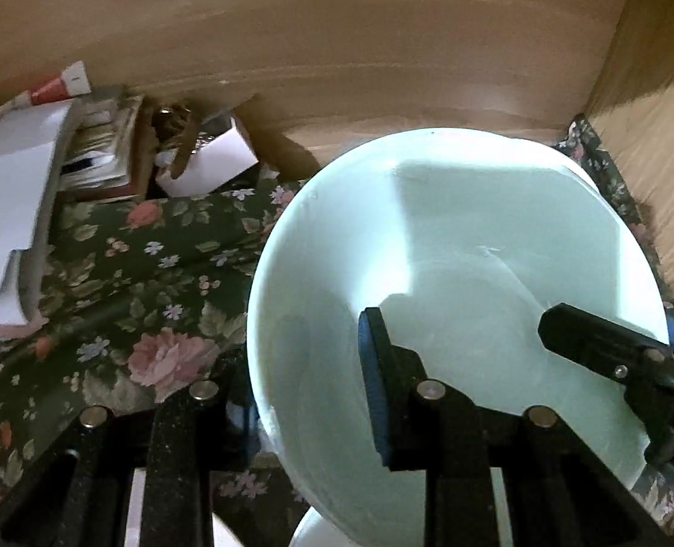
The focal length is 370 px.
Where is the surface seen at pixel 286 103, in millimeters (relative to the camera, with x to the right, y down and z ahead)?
(-44, -148, 295)

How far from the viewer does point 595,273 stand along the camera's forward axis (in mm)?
125

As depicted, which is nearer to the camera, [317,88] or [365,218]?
[365,218]

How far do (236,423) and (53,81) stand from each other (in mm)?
299

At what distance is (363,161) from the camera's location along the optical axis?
11.7 cm

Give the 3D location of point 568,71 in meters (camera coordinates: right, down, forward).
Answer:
(0.278, -0.225, 0.324)

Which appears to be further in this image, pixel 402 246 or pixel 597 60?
pixel 597 60

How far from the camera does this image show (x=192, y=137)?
8.99 inches

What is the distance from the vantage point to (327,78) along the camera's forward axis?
0.936 feet

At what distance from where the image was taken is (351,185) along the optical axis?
11.8 centimetres

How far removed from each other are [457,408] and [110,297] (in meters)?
0.265

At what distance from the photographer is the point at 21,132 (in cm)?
15.3

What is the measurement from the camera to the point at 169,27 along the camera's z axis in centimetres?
20.8

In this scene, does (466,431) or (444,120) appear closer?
(466,431)

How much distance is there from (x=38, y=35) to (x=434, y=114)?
0.375 m

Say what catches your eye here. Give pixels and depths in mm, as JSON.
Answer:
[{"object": "floral cloth", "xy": [139, 296], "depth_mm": 263}]

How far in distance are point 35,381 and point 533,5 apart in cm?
55.0

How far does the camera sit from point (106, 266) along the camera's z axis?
0.672ft
